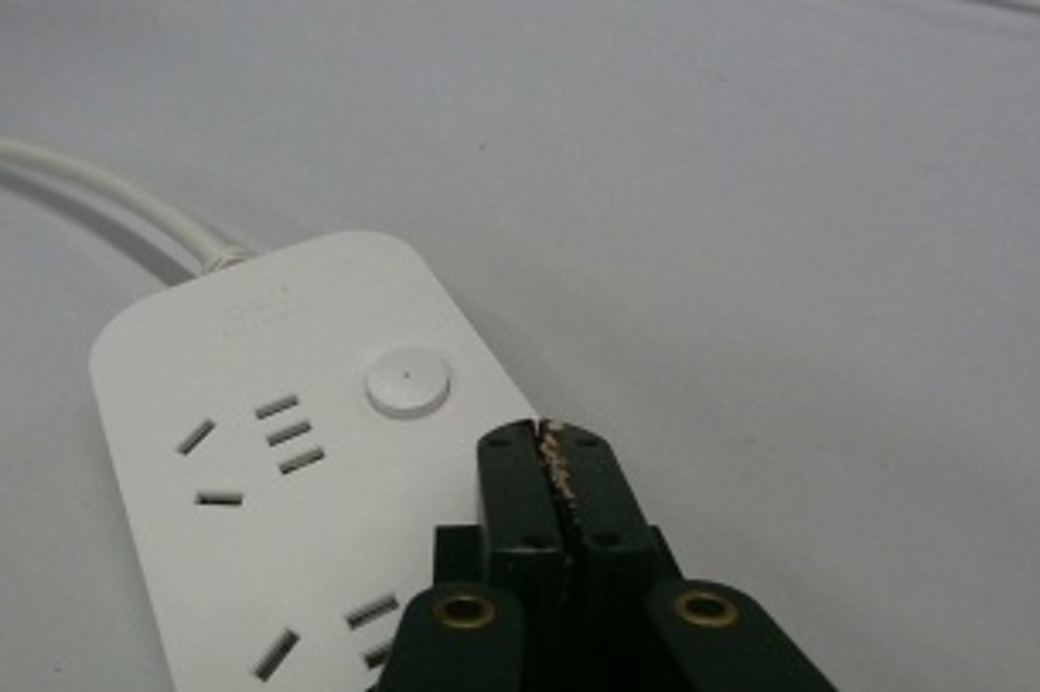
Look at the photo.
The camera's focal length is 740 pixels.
> How far away from the viewer does the round button sit?
A) 63 mm B) 129 mm
B
> How much is the width of the round button?
A) 28 mm B) 56 mm C) 14 mm
C
